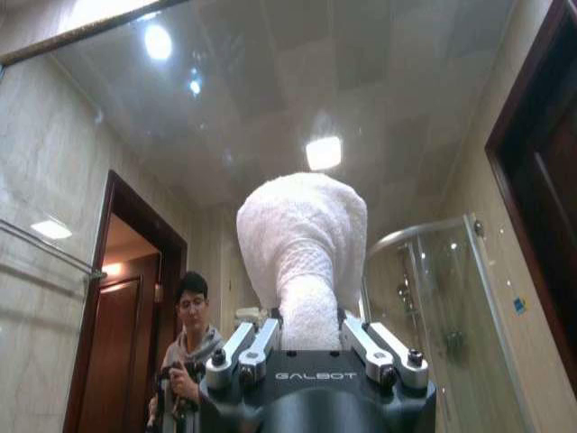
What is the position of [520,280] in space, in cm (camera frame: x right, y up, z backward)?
(130.6, -25.2, -166.5)

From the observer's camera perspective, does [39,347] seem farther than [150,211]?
No

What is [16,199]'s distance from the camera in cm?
115.9

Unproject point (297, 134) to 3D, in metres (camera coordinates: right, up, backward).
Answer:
(0.041, 0.419, -1.897)

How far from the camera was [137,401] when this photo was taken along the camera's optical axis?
183.5 cm

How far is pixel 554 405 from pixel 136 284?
101.78 inches

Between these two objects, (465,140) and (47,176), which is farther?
(465,140)

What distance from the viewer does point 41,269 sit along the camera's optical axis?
120.7 cm

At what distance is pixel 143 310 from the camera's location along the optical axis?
205.8cm

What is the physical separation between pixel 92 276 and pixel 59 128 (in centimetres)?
55.4

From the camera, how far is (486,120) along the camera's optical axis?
1812mm

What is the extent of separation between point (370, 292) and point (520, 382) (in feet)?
4.224

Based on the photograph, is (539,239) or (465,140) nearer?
(539,239)

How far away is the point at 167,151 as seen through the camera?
188.6 centimetres

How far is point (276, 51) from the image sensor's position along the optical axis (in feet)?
4.915

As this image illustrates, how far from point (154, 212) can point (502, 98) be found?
2176 millimetres

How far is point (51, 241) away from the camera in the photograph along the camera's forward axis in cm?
126.1
